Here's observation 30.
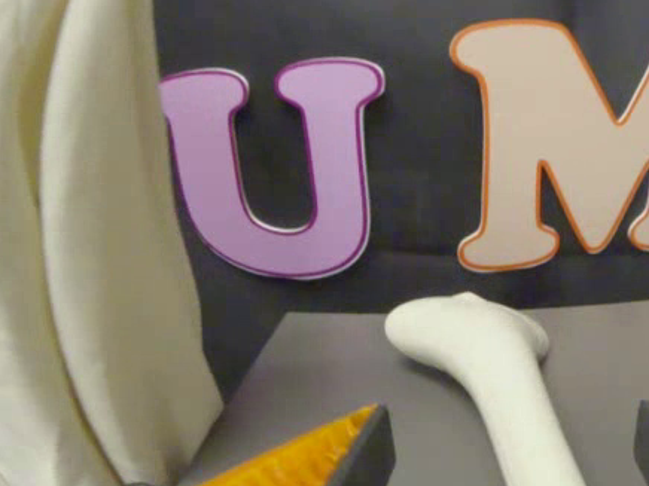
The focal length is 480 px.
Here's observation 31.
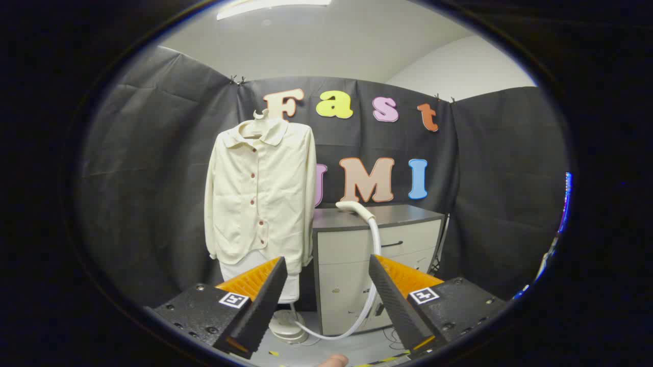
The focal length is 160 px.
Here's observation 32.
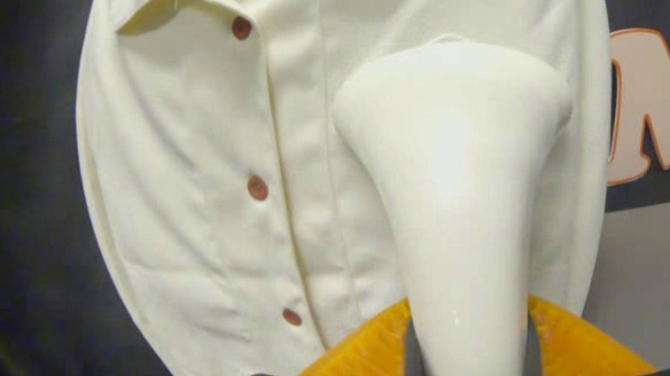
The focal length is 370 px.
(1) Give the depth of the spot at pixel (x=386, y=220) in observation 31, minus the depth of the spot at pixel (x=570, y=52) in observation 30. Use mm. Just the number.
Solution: 129
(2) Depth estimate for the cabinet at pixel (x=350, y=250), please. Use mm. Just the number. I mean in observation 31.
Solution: 518
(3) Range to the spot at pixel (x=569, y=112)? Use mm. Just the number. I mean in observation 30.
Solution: 450
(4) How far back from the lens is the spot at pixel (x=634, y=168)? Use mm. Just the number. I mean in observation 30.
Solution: 448
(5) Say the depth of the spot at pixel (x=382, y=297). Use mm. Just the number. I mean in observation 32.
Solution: 211
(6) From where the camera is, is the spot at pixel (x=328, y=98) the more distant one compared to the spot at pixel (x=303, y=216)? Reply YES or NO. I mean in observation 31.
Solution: YES
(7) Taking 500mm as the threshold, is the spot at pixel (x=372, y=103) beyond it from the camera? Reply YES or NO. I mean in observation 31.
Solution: YES
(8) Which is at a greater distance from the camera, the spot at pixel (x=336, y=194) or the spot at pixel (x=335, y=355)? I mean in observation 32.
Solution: spot at pixel (x=336, y=194)
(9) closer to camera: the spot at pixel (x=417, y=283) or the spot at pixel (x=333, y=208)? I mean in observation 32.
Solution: spot at pixel (x=417, y=283)
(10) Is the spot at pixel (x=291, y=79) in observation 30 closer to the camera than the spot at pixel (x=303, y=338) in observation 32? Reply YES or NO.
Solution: NO
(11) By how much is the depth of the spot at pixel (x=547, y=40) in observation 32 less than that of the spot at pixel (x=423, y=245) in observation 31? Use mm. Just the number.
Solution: 402
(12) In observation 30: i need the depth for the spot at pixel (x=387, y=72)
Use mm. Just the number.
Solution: 500
